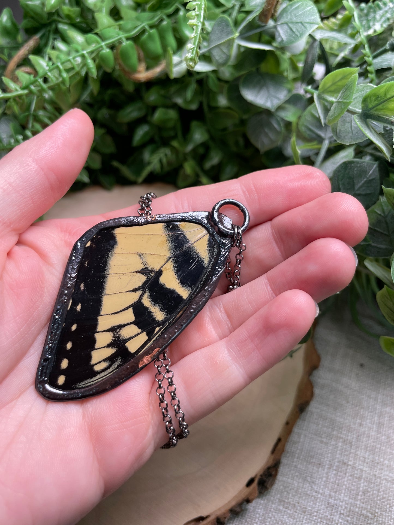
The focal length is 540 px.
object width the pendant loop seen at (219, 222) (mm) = 10
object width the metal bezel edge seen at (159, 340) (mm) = 33
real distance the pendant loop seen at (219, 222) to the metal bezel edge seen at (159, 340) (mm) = 34
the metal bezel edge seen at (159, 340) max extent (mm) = 63
